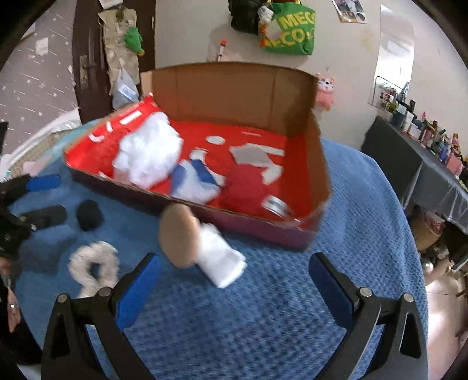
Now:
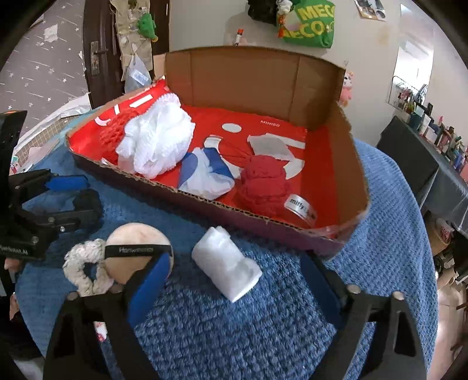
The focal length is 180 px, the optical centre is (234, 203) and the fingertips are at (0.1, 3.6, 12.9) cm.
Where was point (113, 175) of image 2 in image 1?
[111, 187]
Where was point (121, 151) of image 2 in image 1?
[118, 166]
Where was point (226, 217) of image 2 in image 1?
[213, 218]
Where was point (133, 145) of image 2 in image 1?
[129, 160]
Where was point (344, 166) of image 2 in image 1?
[314, 168]
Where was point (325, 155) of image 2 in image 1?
[302, 160]
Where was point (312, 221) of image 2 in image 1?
[289, 217]
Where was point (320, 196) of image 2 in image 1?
[296, 197]
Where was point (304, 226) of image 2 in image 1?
[278, 220]
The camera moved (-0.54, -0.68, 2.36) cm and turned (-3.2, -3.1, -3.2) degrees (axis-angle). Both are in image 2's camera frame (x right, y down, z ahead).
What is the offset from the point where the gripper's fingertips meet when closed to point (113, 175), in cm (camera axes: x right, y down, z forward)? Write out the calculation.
Same point in image 1: (111, 187)
Lens distortion: too large to triangulate
Estimated depth ~ 15.3 cm
Right of the camera ~ -12.4 cm
Down from the camera ~ -2.8 cm
Offset = (right, down, depth) - fingertips = (-12.4, -2.8, 15.3) - (0.1, 3.6, 12.9) = (-12.5, -6.4, 2.4) cm
Would closing now pinch that exact spot? no
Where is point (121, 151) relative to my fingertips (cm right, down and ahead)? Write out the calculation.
Same point in image 1: (118, 166)
Lens distortion: too large to triangulate
Estimated depth ~ 14.8 cm
Right of the camera ~ -11.2 cm
Down from the camera ~ -5.1 cm
Offset = (right, down, depth) - fingertips = (-11.2, -5.1, 14.8) - (0.1, 3.6, 12.9) = (-11.3, -8.7, 1.9) cm
Would closing now pinch that exact spot? no
